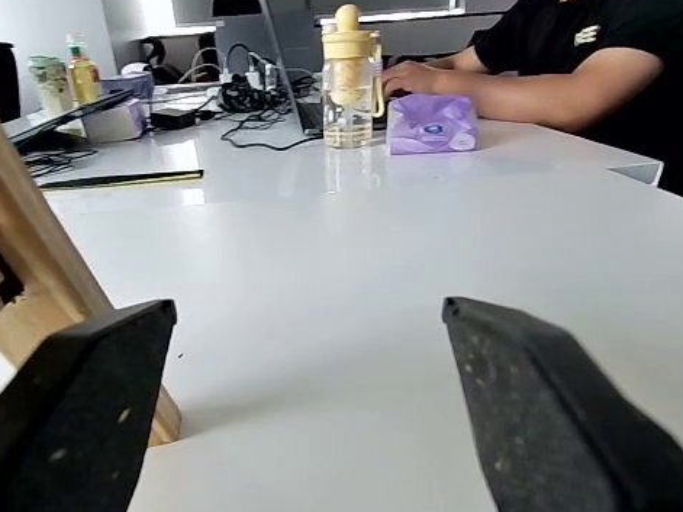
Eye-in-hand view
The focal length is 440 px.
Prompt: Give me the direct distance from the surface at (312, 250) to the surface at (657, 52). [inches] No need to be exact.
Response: 27 in

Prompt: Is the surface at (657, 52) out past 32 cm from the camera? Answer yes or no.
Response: yes

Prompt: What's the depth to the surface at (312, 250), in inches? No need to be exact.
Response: 14 in

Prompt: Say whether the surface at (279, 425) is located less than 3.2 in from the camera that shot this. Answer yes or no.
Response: no

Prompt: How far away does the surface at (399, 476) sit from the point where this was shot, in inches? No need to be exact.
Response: 7 in

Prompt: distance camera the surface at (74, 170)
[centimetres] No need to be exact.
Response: 64 cm

